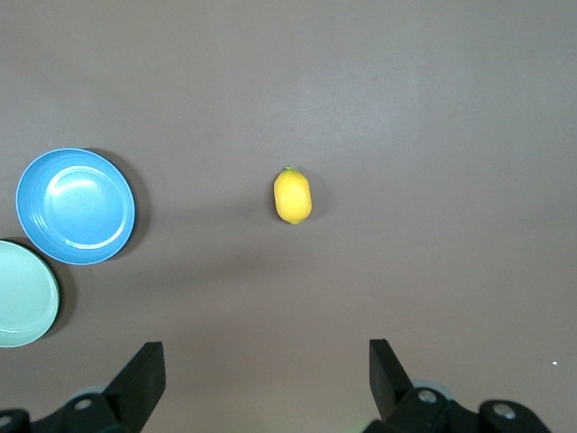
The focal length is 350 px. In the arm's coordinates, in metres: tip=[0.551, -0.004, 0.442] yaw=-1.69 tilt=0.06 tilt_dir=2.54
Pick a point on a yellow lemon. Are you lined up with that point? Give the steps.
Yellow lemon: at (293, 202)
Where the gripper would land: (287, 213)
Offset right in the image ≈ 0.009 m
Offset up in the image ≈ 0.018 m
Image right, in the arm's axes = (cos(yaw), sin(yaw)) = (cos(-1.69), sin(-1.69)) = (-0.119, -0.993)
Image up, in the arm's axes = (-sin(yaw), cos(yaw)) = (0.993, -0.119)
Move = offset right × image right + offset up × image up = 0.009 × (-0.119, -0.993) + 0.018 × (0.993, -0.119) = (0.017, -0.011) m
New position = tip + move = (0.551, -0.004) + (0.017, -0.011) = (0.568, -0.015) m
Distance to move = √(0.017² + (-0.011)²) = 0.02025 m
Lined up (within 0.02 m)? 0.02025 ≥ 0.02, so no
